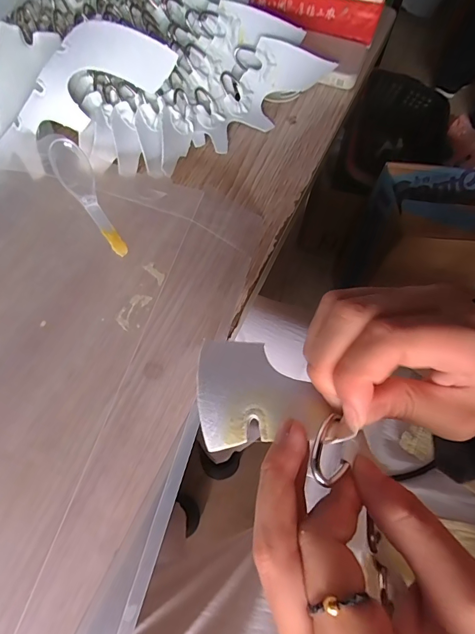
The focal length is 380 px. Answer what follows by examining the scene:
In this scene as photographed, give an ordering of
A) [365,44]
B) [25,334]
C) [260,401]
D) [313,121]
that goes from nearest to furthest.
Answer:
[260,401]
[25,334]
[313,121]
[365,44]

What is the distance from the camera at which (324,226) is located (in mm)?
1009

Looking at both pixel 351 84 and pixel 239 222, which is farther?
pixel 351 84

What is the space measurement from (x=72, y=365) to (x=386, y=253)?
0.645 meters

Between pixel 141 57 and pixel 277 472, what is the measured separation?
1.065 ft

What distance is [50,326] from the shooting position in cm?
26.7

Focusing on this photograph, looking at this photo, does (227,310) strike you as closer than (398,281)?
Yes

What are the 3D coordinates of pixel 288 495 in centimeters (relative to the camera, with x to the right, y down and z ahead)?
(1.8, 6.2, 13.1)

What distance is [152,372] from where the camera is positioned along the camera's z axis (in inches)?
10.02

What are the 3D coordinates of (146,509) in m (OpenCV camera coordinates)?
(-0.052, 0.110, 0.217)

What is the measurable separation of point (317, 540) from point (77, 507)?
15.4 cm

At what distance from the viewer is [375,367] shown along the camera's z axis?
0.138m

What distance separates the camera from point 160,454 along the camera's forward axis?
23.3 centimetres

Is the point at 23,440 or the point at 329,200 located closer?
the point at 23,440

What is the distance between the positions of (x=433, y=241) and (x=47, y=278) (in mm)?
657

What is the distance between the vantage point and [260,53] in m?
0.354

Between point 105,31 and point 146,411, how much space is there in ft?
0.954

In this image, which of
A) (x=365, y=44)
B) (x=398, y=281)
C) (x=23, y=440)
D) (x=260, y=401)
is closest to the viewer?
(x=260, y=401)

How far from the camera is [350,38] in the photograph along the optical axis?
0.419 meters

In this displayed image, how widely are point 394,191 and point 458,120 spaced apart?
26.0 centimetres

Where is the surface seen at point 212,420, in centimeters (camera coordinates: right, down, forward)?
(-1.2, 4.7, 17.1)

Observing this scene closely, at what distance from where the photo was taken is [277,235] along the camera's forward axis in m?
0.317

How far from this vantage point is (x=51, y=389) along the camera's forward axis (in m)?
0.246
